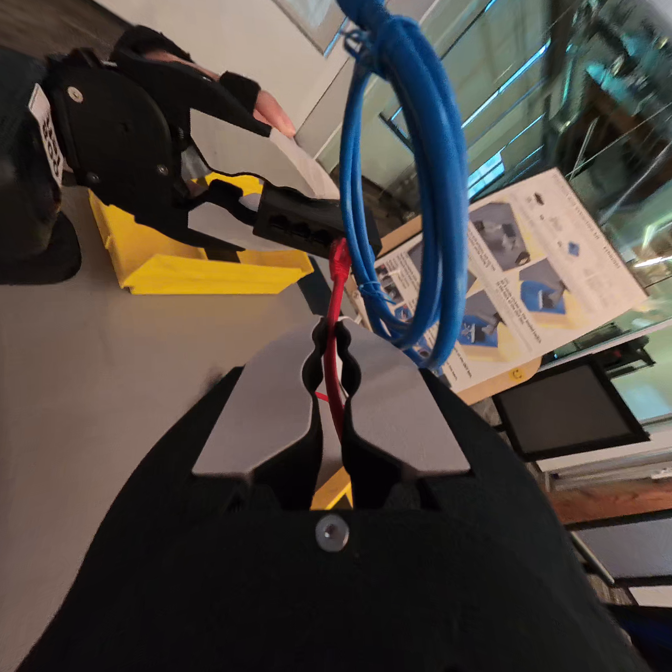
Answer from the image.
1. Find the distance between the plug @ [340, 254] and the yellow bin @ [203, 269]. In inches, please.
around 11.8 inches
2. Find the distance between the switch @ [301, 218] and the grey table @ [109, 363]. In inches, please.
around 12.2 inches
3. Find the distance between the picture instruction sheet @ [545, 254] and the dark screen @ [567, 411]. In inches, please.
around 23.3 inches
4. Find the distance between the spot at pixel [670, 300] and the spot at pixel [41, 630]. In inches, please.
around 205.6 inches
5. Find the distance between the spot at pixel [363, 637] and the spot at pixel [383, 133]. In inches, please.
around 189.7 inches
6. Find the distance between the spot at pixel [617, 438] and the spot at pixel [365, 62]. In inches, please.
around 40.8 inches
